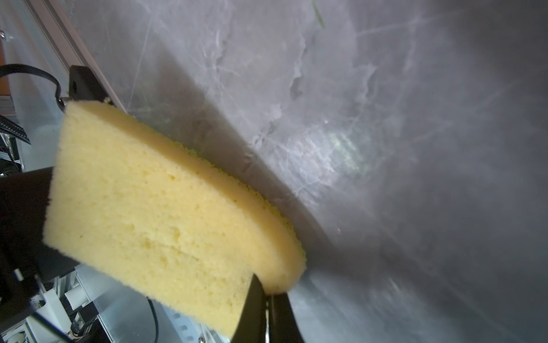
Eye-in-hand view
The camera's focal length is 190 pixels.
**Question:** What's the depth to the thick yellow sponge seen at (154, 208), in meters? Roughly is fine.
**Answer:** 0.09 m

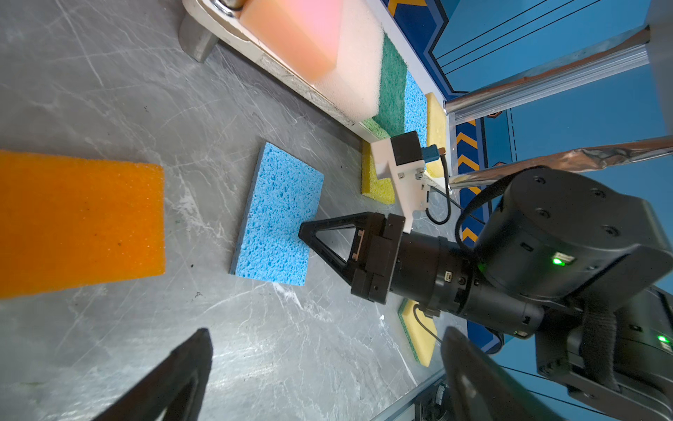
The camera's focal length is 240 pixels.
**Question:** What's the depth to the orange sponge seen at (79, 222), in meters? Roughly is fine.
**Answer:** 0.13 m

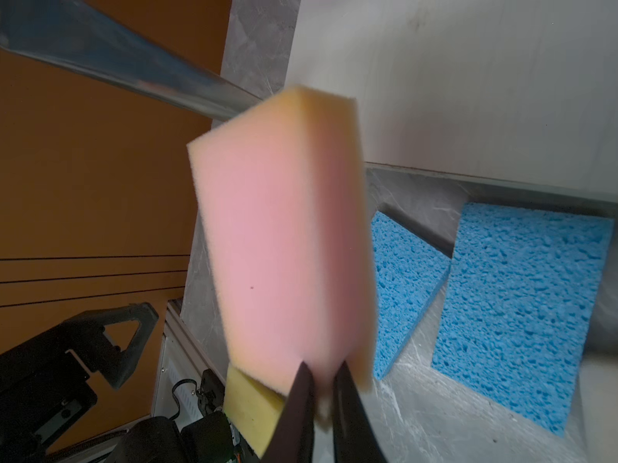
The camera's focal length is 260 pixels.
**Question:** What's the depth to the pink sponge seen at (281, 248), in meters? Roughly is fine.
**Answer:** 0.09 m

